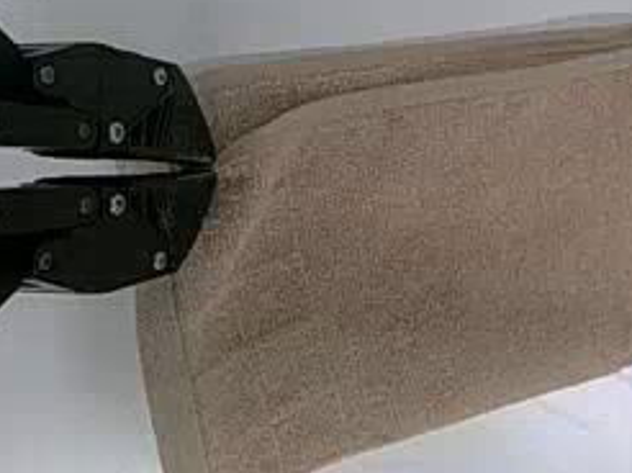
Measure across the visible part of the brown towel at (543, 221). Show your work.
Physical span ≈ 16.7 cm
Opposite edges: (523, 36), (562, 383)
Span in the image = √((562 − 523)² + (383 − 36)²) = 349 px
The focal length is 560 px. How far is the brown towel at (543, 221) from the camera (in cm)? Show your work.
Distance = focal length × physical span / span in the image = 560 × 16.7 / 349 = 26.8 cm
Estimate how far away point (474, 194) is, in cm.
24.5
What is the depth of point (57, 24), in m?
0.20
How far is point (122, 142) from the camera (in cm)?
16.3
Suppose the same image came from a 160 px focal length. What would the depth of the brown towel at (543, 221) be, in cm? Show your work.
Distance = focal length × physical span / span in the image = 160 × 16.7 / 349 = 7.7 cm
